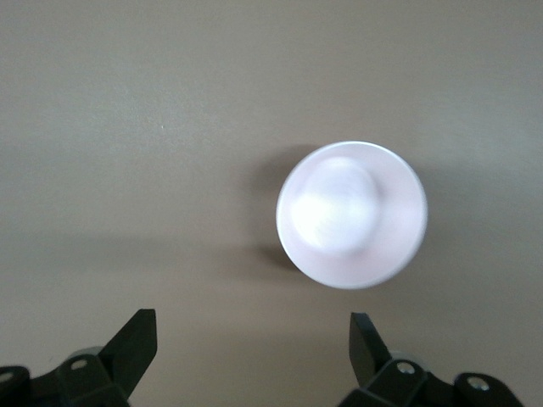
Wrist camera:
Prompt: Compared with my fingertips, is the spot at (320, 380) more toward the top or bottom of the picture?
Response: bottom

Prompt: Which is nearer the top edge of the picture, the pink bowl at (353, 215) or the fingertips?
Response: the pink bowl at (353, 215)

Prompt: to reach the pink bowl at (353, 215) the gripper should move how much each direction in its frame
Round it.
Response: right: 0.08 meters, up: 0.04 meters, forward: 0.14 meters

